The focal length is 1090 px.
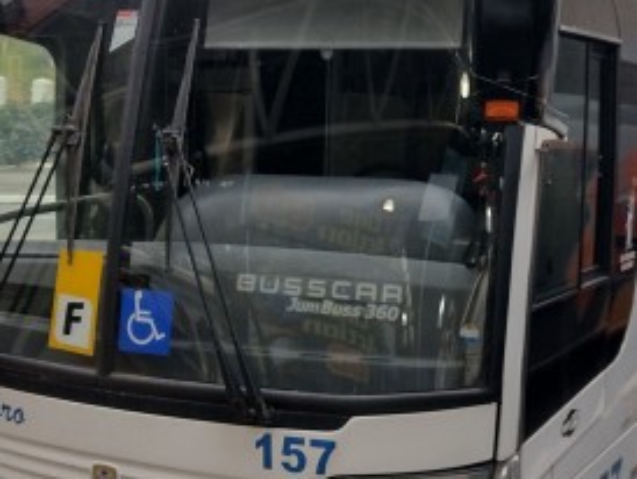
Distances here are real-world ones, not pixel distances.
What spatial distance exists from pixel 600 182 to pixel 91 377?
75.7 inches

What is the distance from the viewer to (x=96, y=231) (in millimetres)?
3482

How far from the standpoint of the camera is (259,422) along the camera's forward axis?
316 centimetres

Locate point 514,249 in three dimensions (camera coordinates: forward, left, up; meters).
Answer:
(3.17, -0.57, -0.03)

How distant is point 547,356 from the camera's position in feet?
11.3

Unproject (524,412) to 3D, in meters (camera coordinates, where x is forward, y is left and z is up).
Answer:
(3.26, -0.62, -0.52)

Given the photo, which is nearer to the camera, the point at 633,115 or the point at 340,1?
the point at 340,1

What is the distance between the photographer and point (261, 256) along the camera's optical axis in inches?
130

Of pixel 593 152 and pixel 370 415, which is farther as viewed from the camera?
pixel 593 152

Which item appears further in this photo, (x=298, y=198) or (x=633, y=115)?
(x=633, y=115)

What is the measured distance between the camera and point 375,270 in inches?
126

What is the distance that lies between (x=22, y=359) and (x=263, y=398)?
0.91 metres

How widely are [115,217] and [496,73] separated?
1.32 metres

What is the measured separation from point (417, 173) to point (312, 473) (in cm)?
93

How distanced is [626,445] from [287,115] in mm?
2060

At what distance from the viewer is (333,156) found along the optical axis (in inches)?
133

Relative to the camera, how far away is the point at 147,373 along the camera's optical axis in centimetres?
335

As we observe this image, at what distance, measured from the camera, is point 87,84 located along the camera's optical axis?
3.57 metres

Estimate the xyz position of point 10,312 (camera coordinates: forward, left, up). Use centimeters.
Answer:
(366, 102, -24)

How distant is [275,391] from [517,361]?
0.71 meters

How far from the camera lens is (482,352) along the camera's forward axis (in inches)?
124
